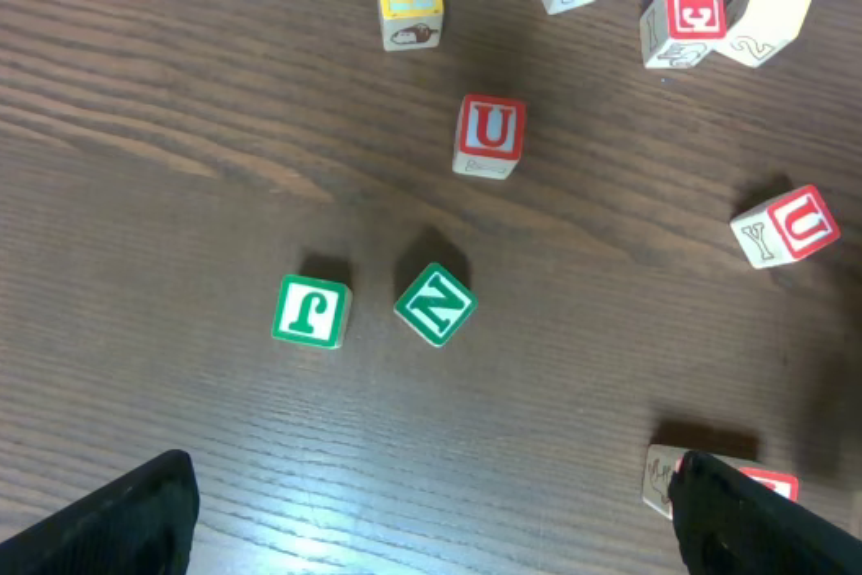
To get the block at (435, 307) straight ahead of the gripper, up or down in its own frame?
down
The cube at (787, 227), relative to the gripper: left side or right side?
right
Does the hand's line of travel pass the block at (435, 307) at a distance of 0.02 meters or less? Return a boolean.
false
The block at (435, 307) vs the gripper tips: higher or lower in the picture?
higher
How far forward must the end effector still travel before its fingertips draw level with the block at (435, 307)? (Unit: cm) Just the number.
14.7
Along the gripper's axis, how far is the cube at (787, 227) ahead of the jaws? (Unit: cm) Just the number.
17.8
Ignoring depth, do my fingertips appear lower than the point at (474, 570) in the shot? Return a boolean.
false
